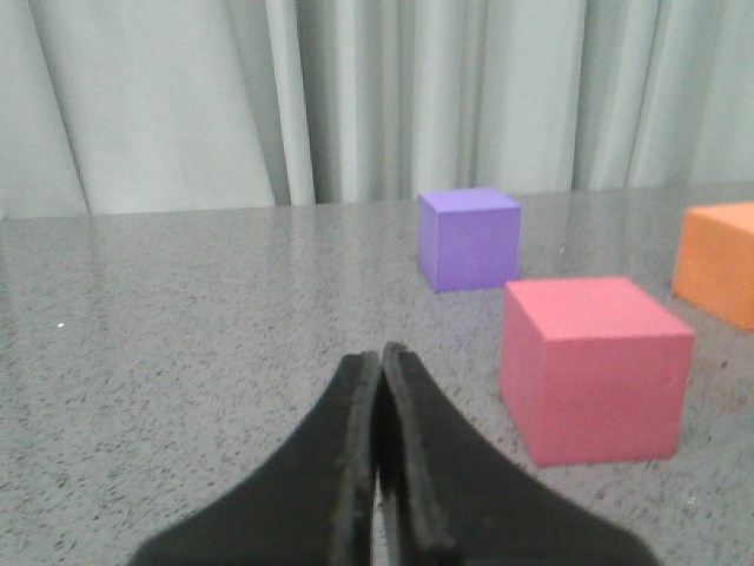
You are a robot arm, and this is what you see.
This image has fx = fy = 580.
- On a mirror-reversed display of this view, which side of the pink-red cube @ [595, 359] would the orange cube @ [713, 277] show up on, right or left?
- Left.
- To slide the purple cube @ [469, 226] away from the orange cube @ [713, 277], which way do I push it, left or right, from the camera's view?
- Left.
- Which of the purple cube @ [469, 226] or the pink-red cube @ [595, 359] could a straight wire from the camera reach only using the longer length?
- The purple cube.
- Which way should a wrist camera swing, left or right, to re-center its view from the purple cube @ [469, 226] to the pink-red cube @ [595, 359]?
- Right.
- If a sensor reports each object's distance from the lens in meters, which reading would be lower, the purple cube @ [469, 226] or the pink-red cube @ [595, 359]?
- The pink-red cube.
